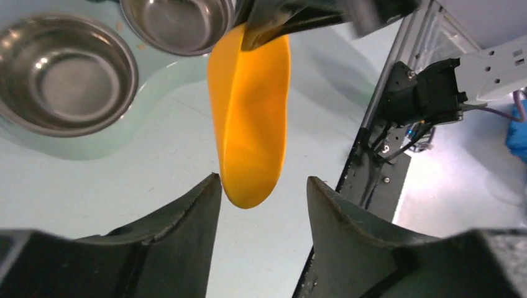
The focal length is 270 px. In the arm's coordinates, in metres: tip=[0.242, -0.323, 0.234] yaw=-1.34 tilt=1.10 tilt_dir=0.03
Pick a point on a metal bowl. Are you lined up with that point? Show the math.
Metal bowl: at (70, 77)
Where the gripper would land if it went straight down: (260, 181)
Offset right in the picture ≈ -0.159 m
Offset up in the picture ≈ 0.130 m
Picture right, in the arm's axes = (cos(yaw), sin(yaw)) = (cos(-1.34), sin(-1.34)) = (0.229, -0.973)
Picture up, in the arm's axes = (-sin(yaw), cos(yaw)) = (0.973, 0.229)
Move = offset right × picture right + offset up × picture up = -0.159 × (0.229, -0.973) + 0.130 × (0.973, 0.229) = (0.090, 0.184) m
Goal = tip + move = (0.242, -0.323) + (0.090, 0.184) = (0.332, -0.139) m
Distance to move = √(0.090² + 0.184²) = 0.205 m
Lined up (within 0.02 m)? 0.205 ≥ 0.02, so no
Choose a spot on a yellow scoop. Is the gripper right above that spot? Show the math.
Yellow scoop: at (249, 74)
Where the gripper would land if it went straight down: (260, 181)
Offset right in the picture ≈ 0.000 m
Offset up in the picture ≈ 0.074 m
Picture right, in the arm's axes = (cos(yaw), sin(yaw)) = (cos(-1.34), sin(-1.34)) = (0.229, -0.973)
Picture up, in the arm's axes = (-sin(yaw), cos(yaw)) = (0.973, 0.229)
Move = offset right × picture right + offset up × picture up = 0.000 × (0.229, -0.973) + 0.074 × (0.973, 0.229) = (0.072, 0.017) m
Goal = tip + move = (0.242, -0.323) + (0.072, 0.017) = (0.314, -0.306) m
Distance to move = √(0.072² + 0.017²) = 0.074 m
Lined up (within 0.02 m)? 0.074 ≥ 0.02, so no
